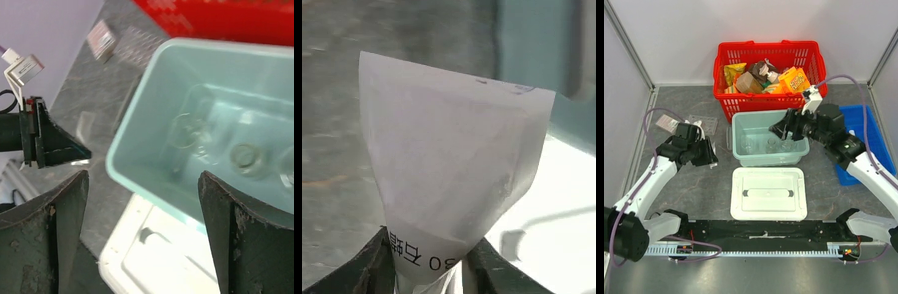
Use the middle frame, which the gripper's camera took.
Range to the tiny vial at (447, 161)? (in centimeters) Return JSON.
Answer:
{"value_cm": 10.1}
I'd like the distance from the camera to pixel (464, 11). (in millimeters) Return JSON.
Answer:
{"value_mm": 250}
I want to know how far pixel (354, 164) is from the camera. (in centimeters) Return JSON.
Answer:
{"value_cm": 24.4}
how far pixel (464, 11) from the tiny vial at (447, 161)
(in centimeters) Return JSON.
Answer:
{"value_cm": 17.3}
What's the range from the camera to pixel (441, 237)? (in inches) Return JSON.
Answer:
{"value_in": 4.3}
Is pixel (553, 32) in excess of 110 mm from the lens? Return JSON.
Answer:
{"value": true}
